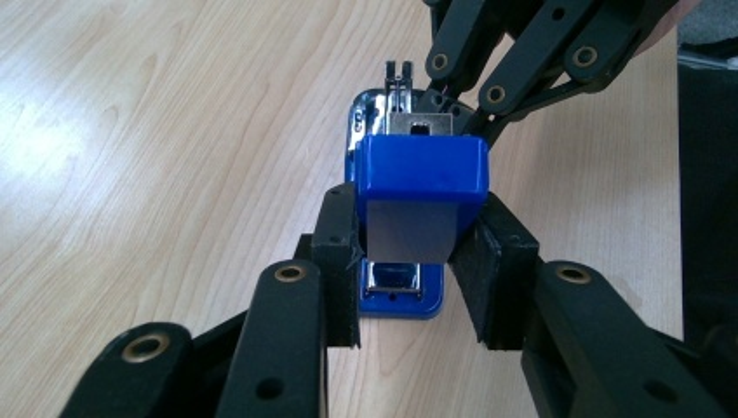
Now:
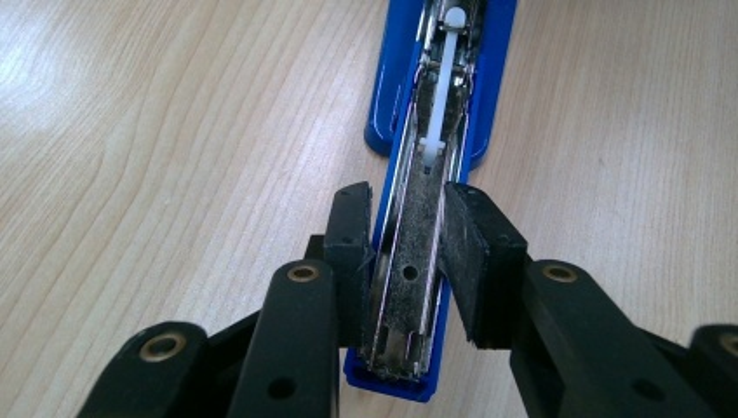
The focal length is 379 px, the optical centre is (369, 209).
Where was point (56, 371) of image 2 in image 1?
out of view
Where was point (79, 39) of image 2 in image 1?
[123, 210]
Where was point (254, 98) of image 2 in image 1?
[255, 253]
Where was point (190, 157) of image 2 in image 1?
[204, 307]
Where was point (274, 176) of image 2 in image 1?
hidden
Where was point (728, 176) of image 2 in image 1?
[656, 303]
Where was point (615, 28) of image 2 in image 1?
[551, 173]
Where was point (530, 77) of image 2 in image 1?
hidden
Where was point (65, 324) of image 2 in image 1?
out of view
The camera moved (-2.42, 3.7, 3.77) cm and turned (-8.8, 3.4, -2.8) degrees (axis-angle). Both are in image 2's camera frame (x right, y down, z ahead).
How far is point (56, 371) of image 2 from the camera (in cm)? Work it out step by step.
Same point in image 1: out of view, so can't triangulate
Depth by eye ≈ 12.7 cm
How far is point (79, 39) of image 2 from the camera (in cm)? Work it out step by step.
Same point in image 1: (123, 210)
Lens distortion: small
Corrected for the turn = (123, 210) rotated by (8.8, -3.4, 2.8) degrees = (88, 137)
Disparity in y = 137 - 39 = 98 px
Pixels from centre = 137 - 209 = -72 px
Depth = (focal length · move down - pixels from centre · move ahead) / disparity = (379 · 3.7 - (-72) · 3.77) / 98 = (1402.3 - (-271.44)) / 98 = 1673.74 / 98 = 17.1 cm
